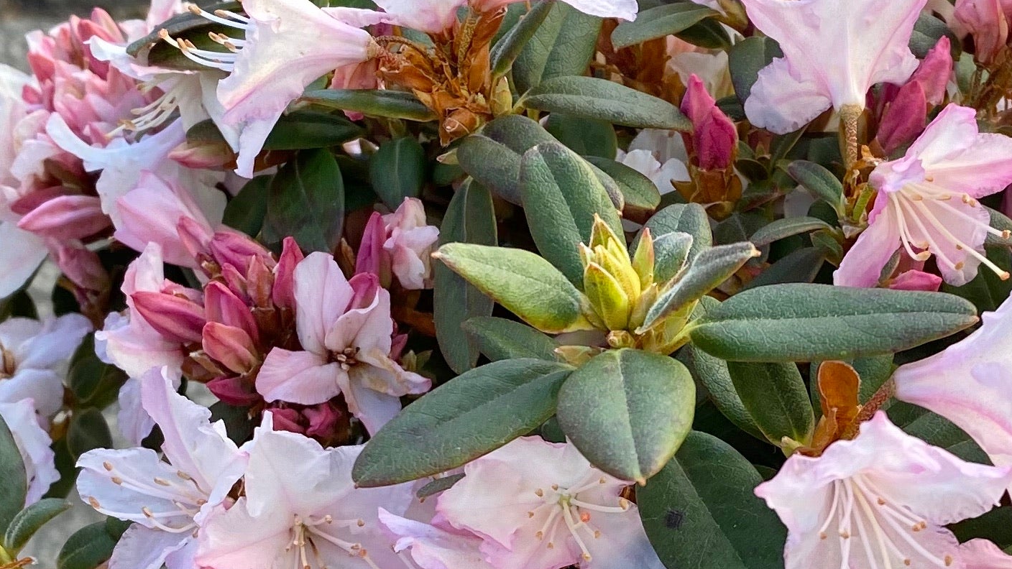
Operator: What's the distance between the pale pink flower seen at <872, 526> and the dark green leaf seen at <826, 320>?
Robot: 1.6 inches
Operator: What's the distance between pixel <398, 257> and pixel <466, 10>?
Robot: 2.0 inches
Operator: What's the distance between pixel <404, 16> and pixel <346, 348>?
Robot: 2.6 inches
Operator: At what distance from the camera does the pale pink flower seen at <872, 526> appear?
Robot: 21.7 inches
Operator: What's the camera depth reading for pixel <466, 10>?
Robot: 24.4 inches
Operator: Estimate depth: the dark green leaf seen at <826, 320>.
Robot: 22.3 inches
